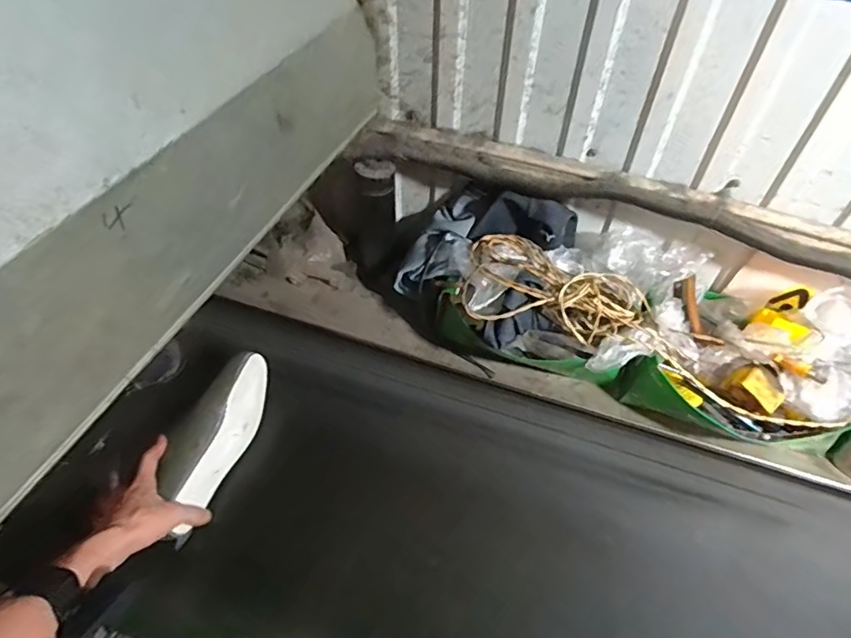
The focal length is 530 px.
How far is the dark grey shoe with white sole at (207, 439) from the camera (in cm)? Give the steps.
Edge pixels: (264, 358), (167, 499)
True size ≈ 26.5 cm
Size in the image = √((264 - 167)² + (499 - 358)²) = 171 px
Depth = focal length · true size / size in the image = 530 · 26.5 / 171 = 82.1 cm
